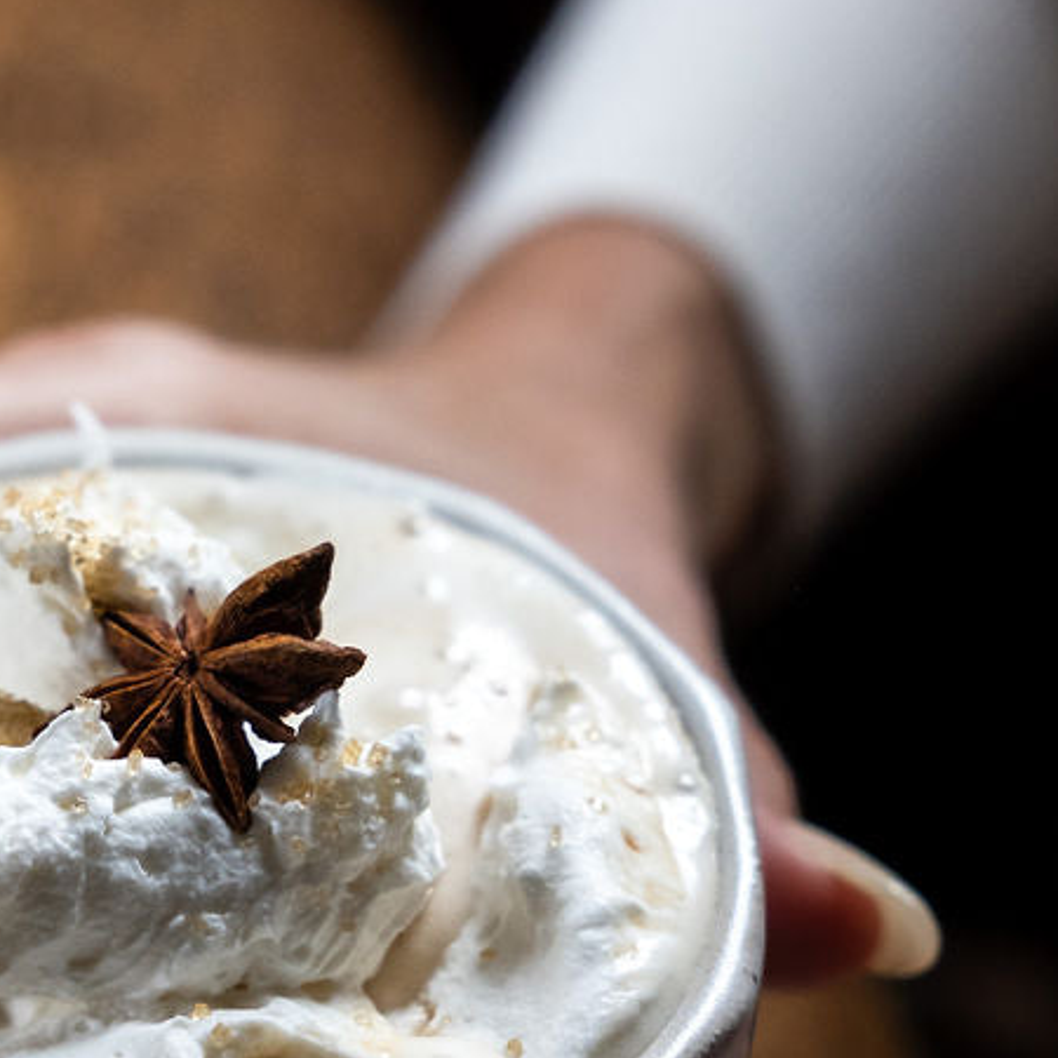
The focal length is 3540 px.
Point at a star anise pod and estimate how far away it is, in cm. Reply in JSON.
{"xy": [224, 678], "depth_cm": 29.7}
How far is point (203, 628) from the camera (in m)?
0.305
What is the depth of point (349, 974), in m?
0.300
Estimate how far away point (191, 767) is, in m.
0.292
